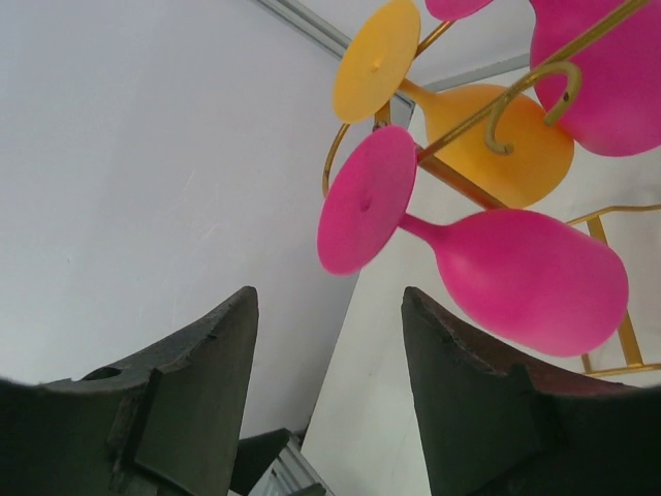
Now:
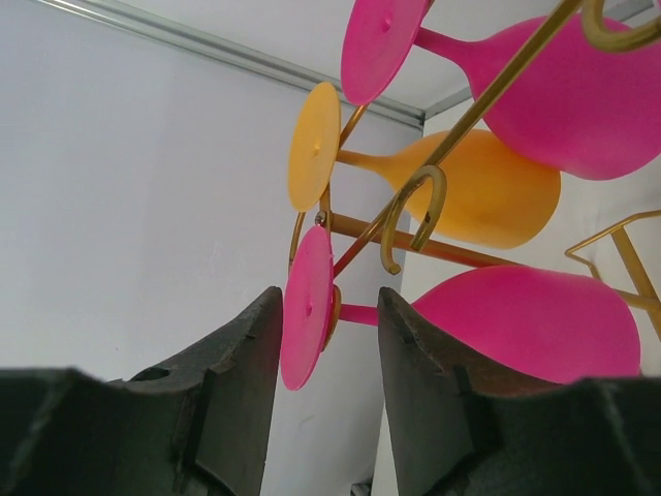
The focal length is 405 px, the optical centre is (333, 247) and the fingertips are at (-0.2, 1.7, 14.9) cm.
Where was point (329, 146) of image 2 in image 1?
[397, 62]
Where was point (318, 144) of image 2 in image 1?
[378, 61]
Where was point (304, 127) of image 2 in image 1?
[362, 44]
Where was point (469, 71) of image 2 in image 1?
[543, 21]
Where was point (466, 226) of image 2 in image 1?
[486, 175]
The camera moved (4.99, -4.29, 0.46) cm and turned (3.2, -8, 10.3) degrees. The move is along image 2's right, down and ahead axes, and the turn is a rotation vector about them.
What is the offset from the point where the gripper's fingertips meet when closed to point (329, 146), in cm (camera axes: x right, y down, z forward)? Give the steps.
Match in image 1: (397, 62)
Lens distortion: small
Corrected for the turn = (397, 62) rotated by (-3.2, 8, -10.3) degrees = (421, 71)
Disparity in x = 421 - 329 = 92 px
Pixels from centre = 421 - 333 = 88 px
Depth = (focal length × move right - pixels from centre × move ahead) / disparity = (405 × 4.99 - 88 × 0.46) / 92 = (2020.95 - 40.48) / 92 = 1980.47 / 92 = 21.5 cm
Right of the camera = (x - centre x) × depth / focal length = (329 - 333) × 21.5 / 405 = -0.2 cm
Down from the camera = (y - centre y) × depth / focal length = (146 - 247) × 21.5 / 405 = -5.4 cm
From the fingertips = (right, down, depth) - fingertips = (-0.2, -5.4, 21.5) - (-0.2, 1.7, 14.9) = (0.0, -7.1, 6.6) cm
Between the fingers? no
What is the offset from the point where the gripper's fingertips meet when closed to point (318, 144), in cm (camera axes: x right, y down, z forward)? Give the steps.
Match in image 1: (378, 61)
Lens distortion: small
Corrected for the turn = (378, 61) rotated by (-3.2, 8, -10.3) degrees = (402, 74)
Disparity in x = 402 - 318 = 84 px
Pixels from centre = 402 - 333 = 69 px
Depth = (focal length × move right - pixels from centre × move ahead) / disparity = (405 × 4.99 - 69 × 0.46) / 84 = (2020.95 - 31.74) / 84 = 1989.21 / 84 = 23.7 cm
Right of the camera = (x - centre x) × depth / focal length = (318 - 333) × 23.7 / 405 = -0.9 cm
Down from the camera = (y - centre y) × depth / focal length = (144 - 247) × 23.7 / 405 = -6.0 cm
From the fingertips = (right, down, depth) - fingertips = (-0.9, -6.0, 23.7) - (-0.2, 1.7, 14.9) = (-0.7, -7.7, 8.8) cm
Between the fingers? no
